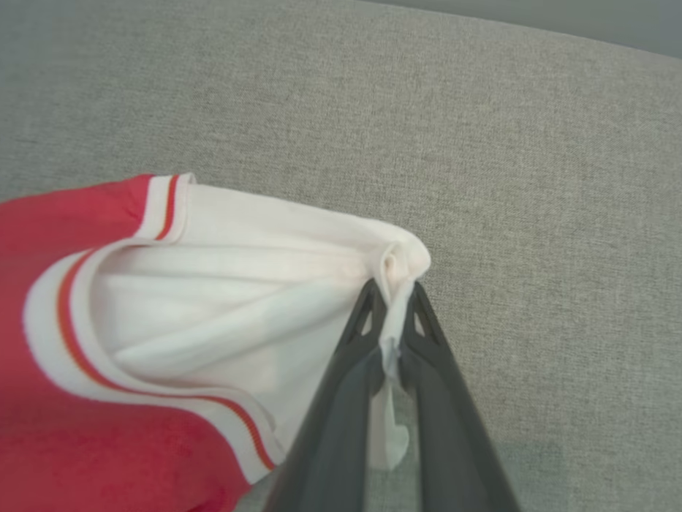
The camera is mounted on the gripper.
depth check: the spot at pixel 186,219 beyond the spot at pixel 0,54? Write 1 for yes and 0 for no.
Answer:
0
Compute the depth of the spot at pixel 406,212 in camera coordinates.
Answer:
About 6.4 inches.
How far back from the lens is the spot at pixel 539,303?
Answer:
6.0 inches or so.
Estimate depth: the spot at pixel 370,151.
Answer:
The spot at pixel 370,151 sits about 6.7 inches away.
